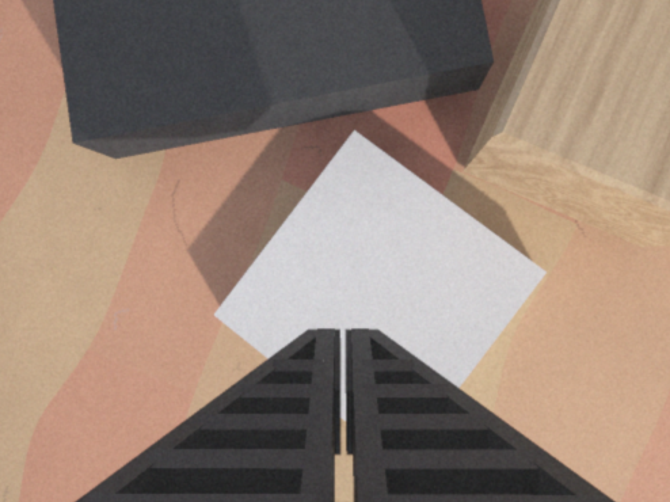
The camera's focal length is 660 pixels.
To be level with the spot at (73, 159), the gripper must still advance 5 centimetres.
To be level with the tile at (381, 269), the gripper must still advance 3 centimetres.
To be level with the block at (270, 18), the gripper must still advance 4 centimetres.
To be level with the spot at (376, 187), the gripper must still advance 4 centimetres.
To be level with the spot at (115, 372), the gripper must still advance 3 centimetres.
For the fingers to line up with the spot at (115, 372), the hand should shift 5 centimetres to the left.
